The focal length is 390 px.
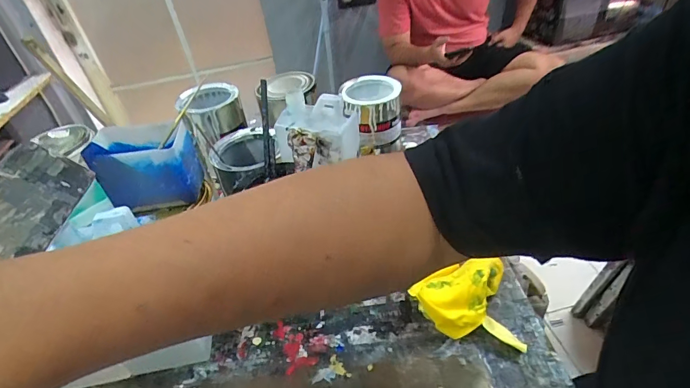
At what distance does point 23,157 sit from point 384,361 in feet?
1.292

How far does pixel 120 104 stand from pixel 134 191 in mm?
1817

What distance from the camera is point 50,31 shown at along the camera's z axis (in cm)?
158.1

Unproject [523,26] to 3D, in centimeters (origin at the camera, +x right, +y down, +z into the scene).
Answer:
(85.9, -80.4, 187.3)

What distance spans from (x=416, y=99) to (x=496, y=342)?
3.905 feet

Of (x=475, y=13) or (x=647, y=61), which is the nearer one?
(x=647, y=61)

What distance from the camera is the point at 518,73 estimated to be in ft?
4.939

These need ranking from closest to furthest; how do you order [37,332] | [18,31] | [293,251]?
1. [37,332]
2. [293,251]
3. [18,31]

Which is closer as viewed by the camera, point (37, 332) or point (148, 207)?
point (37, 332)

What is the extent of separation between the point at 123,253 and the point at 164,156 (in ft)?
0.952

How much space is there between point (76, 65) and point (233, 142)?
1637 mm

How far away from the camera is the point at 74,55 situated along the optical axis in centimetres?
170.1

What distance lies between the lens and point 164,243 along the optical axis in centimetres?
14.6

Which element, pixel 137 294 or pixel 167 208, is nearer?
pixel 137 294

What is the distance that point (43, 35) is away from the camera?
1566 mm

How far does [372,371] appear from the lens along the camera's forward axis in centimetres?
44.7

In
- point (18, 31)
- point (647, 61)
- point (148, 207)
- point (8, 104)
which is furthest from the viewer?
point (18, 31)

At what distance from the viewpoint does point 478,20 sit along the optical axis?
5.384ft

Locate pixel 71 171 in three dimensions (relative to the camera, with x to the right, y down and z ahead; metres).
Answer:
(-0.150, -0.012, 0.213)

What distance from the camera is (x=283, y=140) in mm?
487

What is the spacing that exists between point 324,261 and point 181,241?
0.227ft

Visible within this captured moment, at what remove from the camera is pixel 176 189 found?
0.425m

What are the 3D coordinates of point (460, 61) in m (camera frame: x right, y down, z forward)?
(0.409, -0.466, 1.373)
